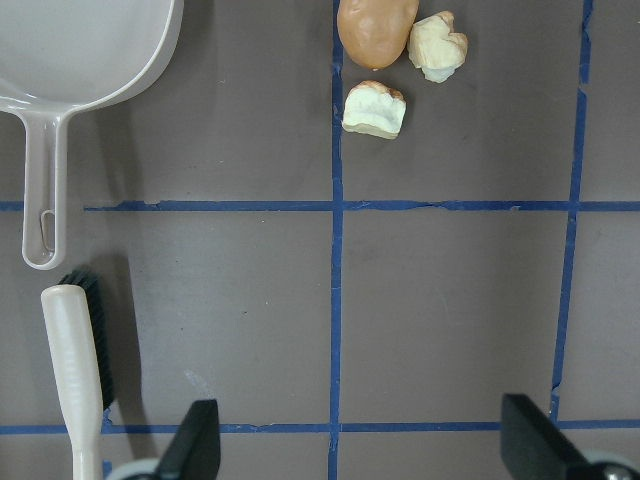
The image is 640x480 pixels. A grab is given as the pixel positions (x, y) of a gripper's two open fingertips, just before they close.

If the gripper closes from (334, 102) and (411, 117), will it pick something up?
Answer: Yes

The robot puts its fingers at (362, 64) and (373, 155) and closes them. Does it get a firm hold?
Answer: No

